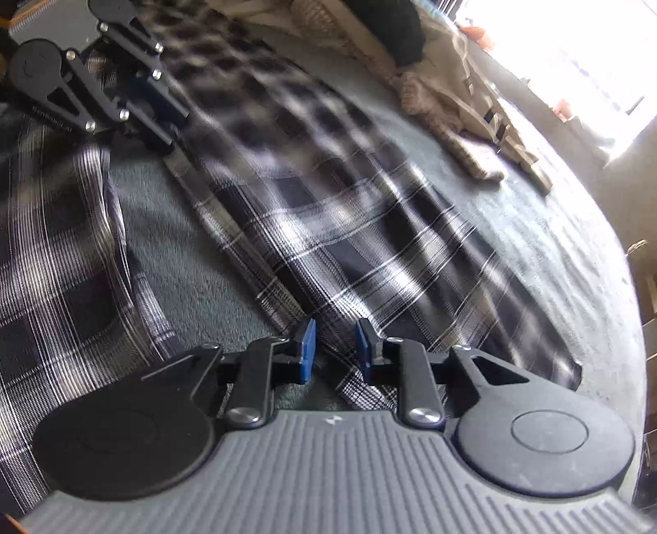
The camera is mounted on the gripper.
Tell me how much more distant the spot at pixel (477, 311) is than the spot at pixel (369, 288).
0.042m

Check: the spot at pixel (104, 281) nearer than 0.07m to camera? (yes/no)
no

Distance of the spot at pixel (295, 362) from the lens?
0.092m

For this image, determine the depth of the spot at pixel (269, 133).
0.242m

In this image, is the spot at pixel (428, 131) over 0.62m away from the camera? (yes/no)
no

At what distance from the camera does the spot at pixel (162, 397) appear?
0.060m

